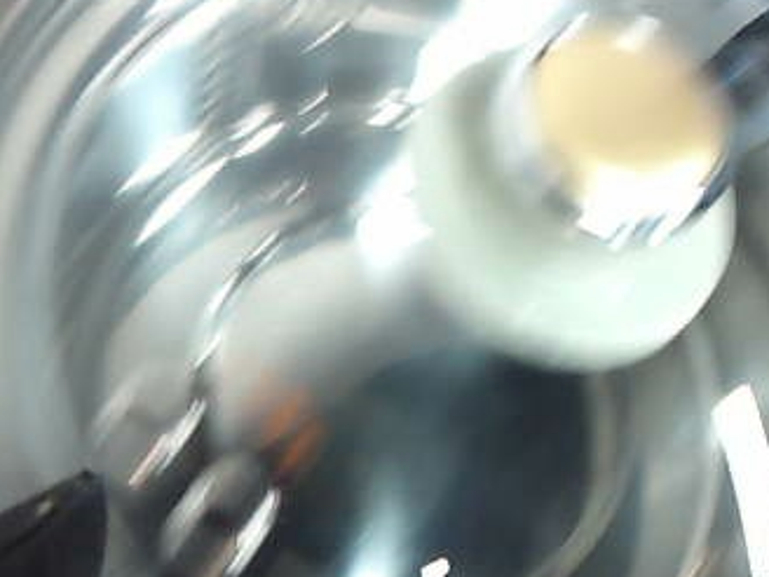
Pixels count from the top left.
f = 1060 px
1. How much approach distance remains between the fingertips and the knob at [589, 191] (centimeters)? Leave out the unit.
6.6
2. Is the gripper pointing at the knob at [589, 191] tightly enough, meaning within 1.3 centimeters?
No.
